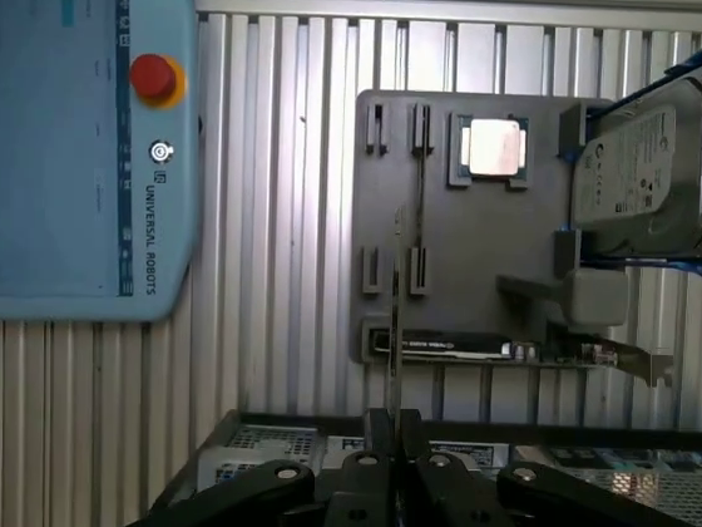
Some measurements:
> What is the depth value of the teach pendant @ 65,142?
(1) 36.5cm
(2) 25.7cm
1
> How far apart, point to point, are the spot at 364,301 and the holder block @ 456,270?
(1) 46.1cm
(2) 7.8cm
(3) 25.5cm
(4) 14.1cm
2
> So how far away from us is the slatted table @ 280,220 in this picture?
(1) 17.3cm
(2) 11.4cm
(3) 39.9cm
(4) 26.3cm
3
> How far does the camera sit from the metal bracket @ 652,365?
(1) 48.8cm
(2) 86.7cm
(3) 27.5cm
3
